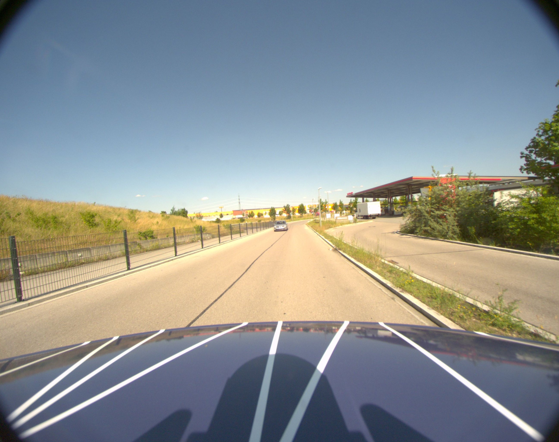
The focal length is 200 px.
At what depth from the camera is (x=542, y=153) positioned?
6.40 metres

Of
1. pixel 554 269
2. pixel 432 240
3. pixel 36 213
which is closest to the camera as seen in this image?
pixel 554 269

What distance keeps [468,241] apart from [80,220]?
25937 mm

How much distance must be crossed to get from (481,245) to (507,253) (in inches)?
47.7

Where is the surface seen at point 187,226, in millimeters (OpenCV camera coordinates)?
(-13097, 512, 27586)

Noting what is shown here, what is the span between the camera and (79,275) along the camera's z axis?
7.44 metres

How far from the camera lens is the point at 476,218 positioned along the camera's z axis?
9890 millimetres

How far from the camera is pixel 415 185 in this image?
3835cm

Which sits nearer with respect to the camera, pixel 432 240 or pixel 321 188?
pixel 432 240

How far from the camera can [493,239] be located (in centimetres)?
849

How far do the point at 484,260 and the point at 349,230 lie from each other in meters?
14.5

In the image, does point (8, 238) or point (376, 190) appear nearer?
point (8, 238)

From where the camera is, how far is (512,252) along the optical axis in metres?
6.69

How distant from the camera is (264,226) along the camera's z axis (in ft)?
103

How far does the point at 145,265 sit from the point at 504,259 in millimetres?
12762

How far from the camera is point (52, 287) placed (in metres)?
5.94

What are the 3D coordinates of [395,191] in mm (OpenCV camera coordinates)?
(27775, -7751, 47433)

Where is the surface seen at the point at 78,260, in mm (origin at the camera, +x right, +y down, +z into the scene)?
(-9528, 1749, 9237)

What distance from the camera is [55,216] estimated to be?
1420 centimetres

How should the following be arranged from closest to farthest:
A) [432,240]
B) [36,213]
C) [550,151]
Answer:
1. [550,151]
2. [432,240]
3. [36,213]

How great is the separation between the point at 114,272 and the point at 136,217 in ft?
62.5

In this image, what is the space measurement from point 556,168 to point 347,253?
6.89m
